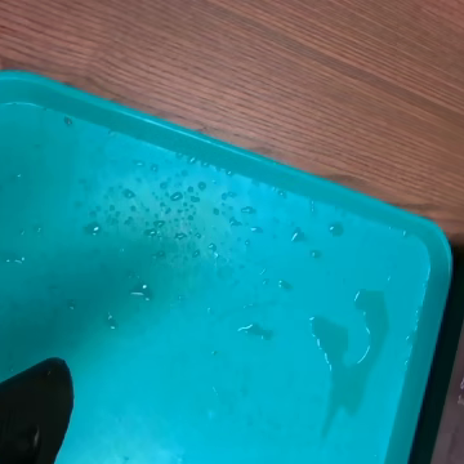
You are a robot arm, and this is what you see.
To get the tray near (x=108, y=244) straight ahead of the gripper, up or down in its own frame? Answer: down
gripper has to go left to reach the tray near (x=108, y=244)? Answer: yes
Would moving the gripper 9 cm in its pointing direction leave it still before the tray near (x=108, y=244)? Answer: yes
